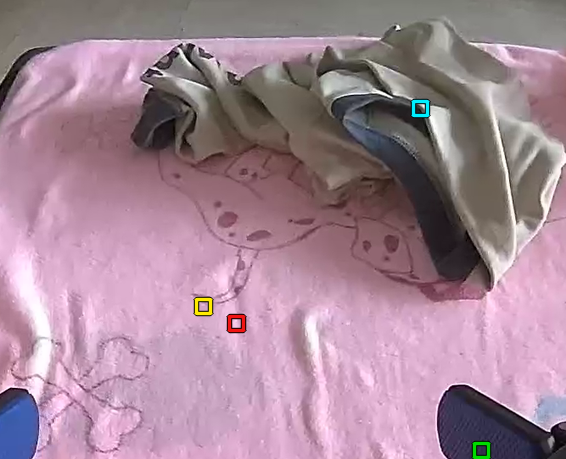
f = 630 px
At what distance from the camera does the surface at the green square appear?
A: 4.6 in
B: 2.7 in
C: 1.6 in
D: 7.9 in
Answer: A
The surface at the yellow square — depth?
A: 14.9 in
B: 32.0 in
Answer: A
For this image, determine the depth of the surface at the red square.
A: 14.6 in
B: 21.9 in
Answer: A
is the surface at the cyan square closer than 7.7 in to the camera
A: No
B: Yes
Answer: A
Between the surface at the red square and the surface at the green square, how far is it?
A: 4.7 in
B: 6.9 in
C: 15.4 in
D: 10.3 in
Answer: D
